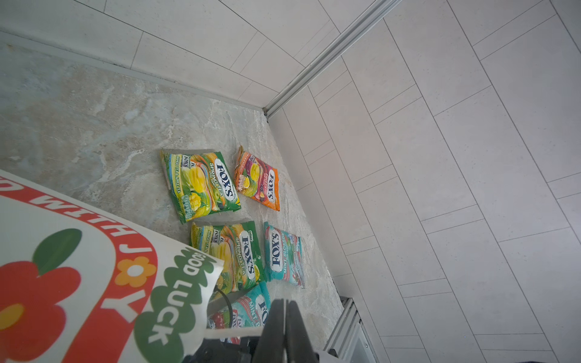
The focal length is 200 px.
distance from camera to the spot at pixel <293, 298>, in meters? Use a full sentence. The spot at pixel <293, 298> lies at roughly 0.525 m from the camera.
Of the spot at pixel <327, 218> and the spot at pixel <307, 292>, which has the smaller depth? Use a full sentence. Of the spot at pixel <327, 218> and the spot at pixel <307, 292>, the camera is closer to the spot at pixel <307, 292>.
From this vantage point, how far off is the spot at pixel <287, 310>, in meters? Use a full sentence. The spot at pixel <287, 310> is at a depth of 0.082 m.
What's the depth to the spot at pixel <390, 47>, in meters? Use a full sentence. From the lens, the spot at pixel <390, 47> is about 0.572 m away.
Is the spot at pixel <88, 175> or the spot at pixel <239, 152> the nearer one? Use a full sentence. From the camera's viewpoint, the closer of the spot at pixel <88, 175> and the spot at pixel <239, 152> is the spot at pixel <88, 175>.
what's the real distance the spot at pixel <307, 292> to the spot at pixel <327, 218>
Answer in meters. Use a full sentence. In the real scene, the spot at pixel <307, 292> and the spot at pixel <327, 218> are separated by 0.267 m, point to point.
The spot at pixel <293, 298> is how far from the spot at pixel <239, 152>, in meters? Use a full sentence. The real-world distance between the spot at pixel <239, 152> and the spot at pixel <293, 298> is approximately 0.383 m.
